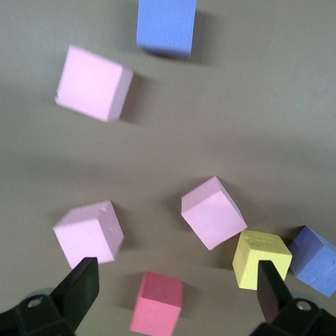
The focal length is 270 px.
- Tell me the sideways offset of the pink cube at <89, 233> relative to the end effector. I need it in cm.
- 12.4 centimetres to the left.
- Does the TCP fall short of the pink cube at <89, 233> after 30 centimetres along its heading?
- No.
